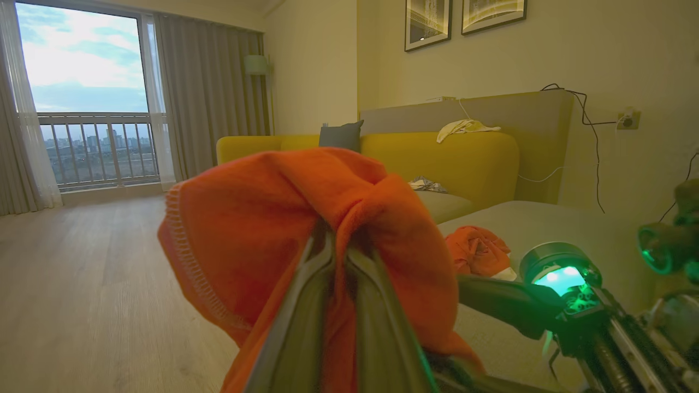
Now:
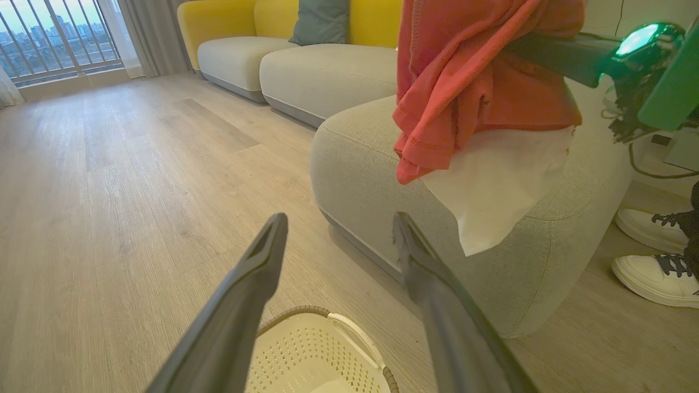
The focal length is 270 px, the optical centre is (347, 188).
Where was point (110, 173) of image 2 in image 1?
[123, 290]
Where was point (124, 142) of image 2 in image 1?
[144, 256]
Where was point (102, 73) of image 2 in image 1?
[139, 186]
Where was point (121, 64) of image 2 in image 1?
[158, 179]
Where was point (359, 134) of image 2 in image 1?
hidden
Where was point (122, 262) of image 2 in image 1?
out of view
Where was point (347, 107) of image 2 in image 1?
hidden
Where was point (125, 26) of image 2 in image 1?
[170, 149]
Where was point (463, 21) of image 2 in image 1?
moved
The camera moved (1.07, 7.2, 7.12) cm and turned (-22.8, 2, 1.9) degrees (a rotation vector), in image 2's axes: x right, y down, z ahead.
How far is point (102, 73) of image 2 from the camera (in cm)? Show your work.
Same point in image 1: (139, 186)
Lens distortion: too large to triangulate
Depth by eye ≈ 266.2 cm
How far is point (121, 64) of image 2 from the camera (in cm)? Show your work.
Same point in image 1: (158, 179)
Lens distortion: too large to triangulate
Depth by eye ≈ 280.6 cm
